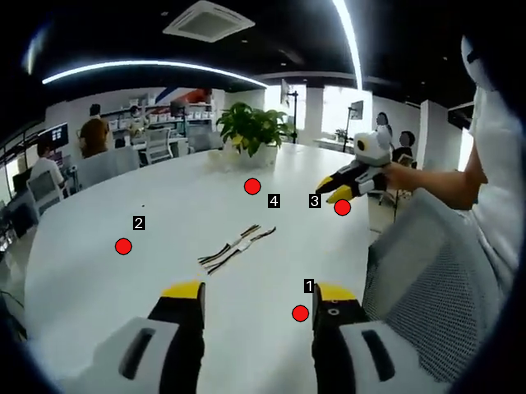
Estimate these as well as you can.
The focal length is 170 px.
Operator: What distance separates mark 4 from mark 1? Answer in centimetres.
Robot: 48.0
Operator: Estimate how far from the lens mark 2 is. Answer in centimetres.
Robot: 28.4
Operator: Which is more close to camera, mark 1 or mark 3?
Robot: mark 1
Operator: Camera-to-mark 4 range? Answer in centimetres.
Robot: 62.0
